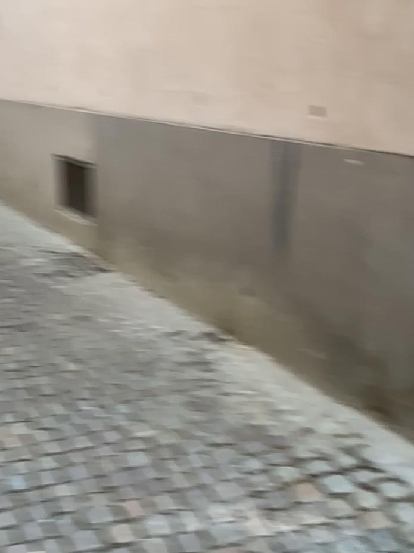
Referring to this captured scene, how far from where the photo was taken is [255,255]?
156 inches

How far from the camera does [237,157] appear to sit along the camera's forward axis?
3.86 meters

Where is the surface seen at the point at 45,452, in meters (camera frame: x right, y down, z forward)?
(-0.52, 0.57, 3.08)

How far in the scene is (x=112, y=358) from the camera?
3933mm

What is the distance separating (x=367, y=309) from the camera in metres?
3.24

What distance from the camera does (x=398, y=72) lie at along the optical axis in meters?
2.95

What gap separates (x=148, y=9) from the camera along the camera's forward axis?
4.34 meters

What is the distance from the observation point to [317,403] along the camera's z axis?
135 inches

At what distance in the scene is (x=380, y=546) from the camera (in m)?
2.51

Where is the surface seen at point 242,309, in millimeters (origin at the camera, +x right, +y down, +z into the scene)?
(147, 139, 4072)

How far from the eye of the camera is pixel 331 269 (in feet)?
11.1

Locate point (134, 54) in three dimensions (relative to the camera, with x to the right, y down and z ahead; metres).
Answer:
(-0.35, -1.07, 4.49)
